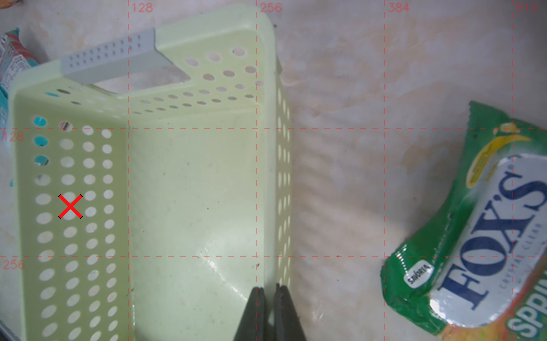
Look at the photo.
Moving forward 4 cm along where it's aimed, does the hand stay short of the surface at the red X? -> yes
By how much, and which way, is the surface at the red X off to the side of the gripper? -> left by 18.7 cm
